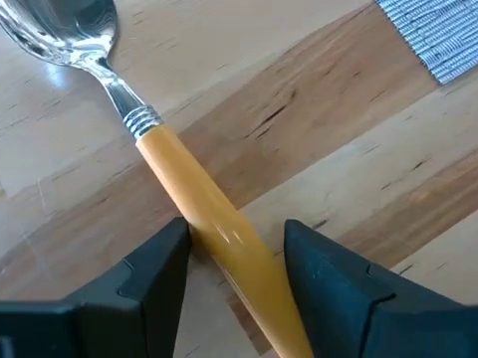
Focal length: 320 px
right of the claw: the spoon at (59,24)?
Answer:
No
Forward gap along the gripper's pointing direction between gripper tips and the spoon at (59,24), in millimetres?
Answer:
26mm
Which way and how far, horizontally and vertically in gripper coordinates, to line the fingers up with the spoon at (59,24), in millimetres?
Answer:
Left: 63mm; up: 69mm
